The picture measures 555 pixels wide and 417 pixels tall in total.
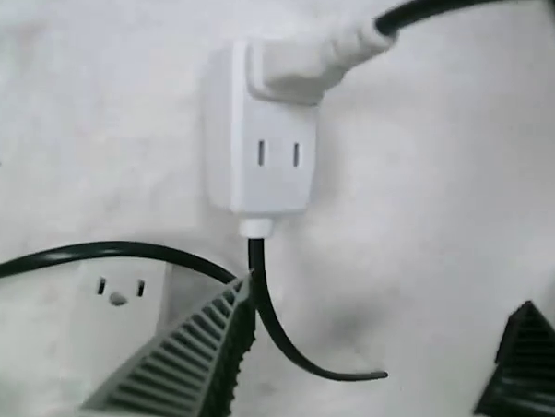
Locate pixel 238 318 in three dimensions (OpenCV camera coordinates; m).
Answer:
(-0.010, 0.028, 0.107)

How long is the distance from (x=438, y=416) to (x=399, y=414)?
28mm

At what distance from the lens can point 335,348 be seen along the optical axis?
0.676ft

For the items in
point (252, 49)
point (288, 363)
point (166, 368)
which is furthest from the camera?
point (288, 363)

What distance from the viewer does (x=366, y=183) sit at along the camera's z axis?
0.548 ft

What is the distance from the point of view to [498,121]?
0.17 meters

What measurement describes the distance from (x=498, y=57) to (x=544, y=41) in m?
0.02

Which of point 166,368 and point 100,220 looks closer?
point 166,368

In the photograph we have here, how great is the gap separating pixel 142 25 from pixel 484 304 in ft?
0.66

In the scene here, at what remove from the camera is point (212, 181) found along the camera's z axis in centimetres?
15.2

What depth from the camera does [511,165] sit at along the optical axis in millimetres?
178

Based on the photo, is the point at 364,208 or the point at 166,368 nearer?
the point at 166,368

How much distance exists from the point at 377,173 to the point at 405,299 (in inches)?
2.78

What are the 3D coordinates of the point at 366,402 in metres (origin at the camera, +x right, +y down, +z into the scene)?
(0.049, 0.107, 0.232)

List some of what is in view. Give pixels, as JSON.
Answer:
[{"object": "plug", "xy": [301, 59]}, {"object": "socket", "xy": [259, 147]}]

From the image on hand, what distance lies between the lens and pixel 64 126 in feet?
0.44

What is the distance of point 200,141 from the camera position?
14.8 centimetres

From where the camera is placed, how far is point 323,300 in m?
0.19
